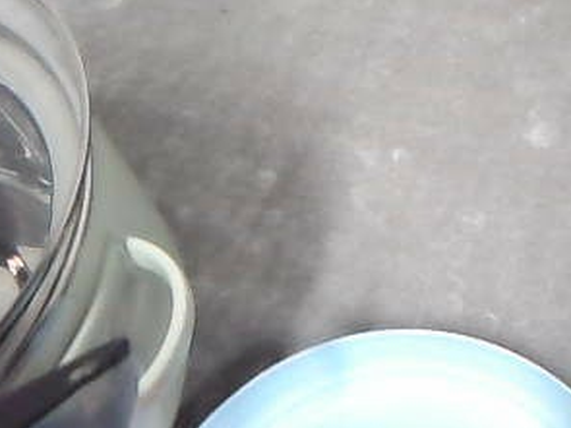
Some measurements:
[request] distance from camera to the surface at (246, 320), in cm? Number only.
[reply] 40.5
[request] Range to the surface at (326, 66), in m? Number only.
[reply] 0.483
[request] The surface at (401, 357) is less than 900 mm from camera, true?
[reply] yes
